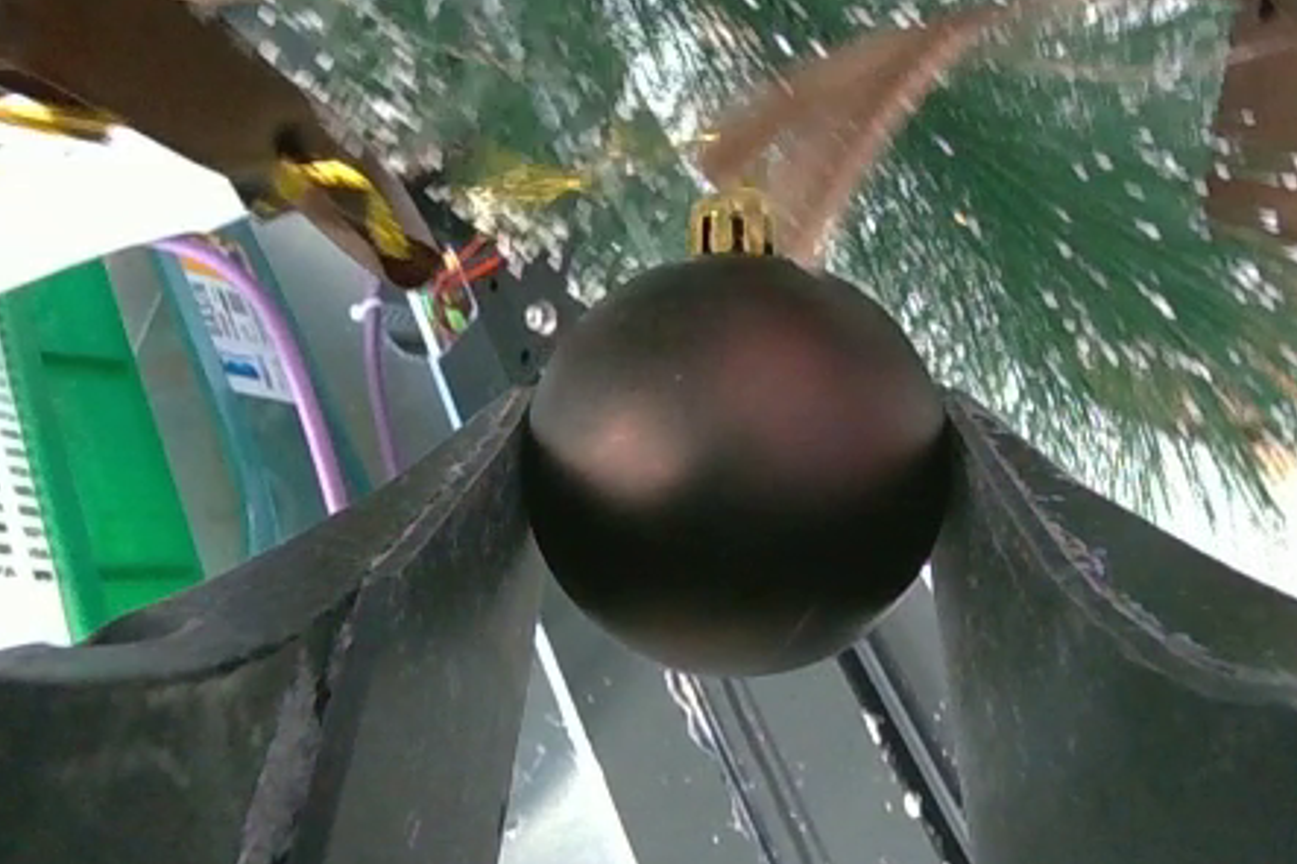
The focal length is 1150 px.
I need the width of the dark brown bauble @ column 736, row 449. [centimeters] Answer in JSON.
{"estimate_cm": 4.6}

